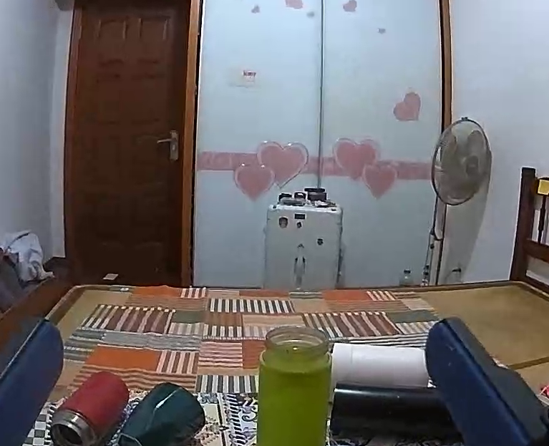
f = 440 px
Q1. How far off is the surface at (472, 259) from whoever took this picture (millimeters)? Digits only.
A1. 2280

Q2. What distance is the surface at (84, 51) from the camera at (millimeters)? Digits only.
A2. 2739

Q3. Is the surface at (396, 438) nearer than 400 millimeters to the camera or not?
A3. no

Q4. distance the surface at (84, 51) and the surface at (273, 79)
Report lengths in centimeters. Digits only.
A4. 144.6

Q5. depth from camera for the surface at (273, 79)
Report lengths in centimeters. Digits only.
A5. 236.0

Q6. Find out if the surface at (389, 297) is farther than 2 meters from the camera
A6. no

